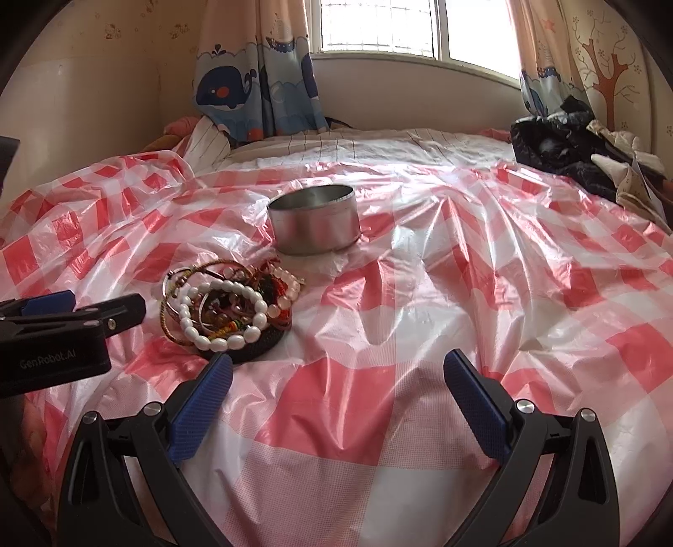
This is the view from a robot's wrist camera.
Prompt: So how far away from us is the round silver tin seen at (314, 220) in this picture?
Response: 0.239 m

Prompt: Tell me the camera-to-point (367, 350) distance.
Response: 0.143 m

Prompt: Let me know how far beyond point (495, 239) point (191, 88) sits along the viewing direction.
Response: 0.619 m

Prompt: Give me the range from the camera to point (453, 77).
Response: 0.850 m

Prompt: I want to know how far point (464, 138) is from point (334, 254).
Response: 0.933 m

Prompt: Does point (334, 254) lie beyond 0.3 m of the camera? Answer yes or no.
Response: No

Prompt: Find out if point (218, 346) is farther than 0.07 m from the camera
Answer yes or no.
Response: Yes

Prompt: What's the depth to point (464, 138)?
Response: 0.823 m

